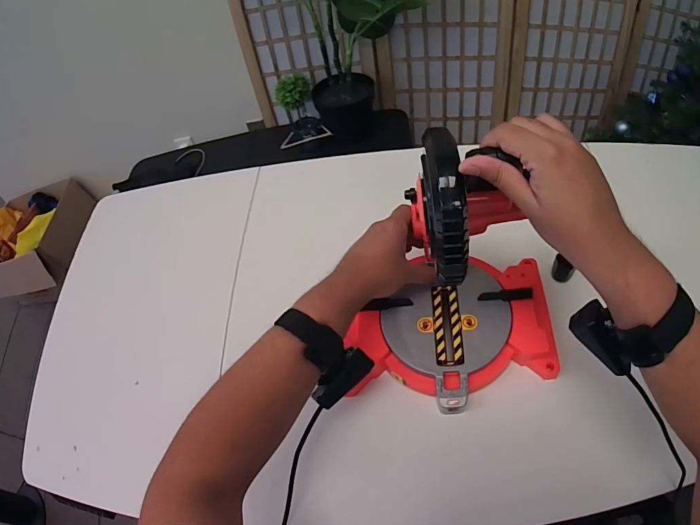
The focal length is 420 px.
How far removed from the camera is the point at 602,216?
24.3 cm

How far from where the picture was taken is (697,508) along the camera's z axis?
0.21 m

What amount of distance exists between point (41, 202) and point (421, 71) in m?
1.73

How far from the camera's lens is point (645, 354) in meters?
0.25

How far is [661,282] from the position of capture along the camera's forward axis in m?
0.23

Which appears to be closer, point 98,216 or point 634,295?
point 634,295

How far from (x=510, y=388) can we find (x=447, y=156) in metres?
0.29

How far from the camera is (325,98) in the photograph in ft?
3.74

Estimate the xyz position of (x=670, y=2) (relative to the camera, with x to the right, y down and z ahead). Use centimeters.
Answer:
(96.9, -85.3, 83.9)

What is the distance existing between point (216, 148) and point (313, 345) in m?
1.19

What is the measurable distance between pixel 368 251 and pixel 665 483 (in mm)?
462

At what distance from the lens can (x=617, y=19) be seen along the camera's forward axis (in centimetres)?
95.2

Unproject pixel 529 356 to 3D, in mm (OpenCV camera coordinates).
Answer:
(203, 109, 440)

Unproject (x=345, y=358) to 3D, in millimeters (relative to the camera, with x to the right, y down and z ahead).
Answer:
(-5, 92, 401)

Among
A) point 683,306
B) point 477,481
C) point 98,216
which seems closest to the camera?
point 683,306

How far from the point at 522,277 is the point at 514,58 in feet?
3.09

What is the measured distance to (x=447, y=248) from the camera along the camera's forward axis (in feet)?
1.05

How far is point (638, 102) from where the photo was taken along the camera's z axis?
1005 mm

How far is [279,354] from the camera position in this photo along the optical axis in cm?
35.2

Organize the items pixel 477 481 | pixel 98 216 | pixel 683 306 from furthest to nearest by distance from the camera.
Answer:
pixel 98 216 > pixel 477 481 > pixel 683 306

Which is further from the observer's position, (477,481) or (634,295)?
(477,481)

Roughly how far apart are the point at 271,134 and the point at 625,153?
1.10m
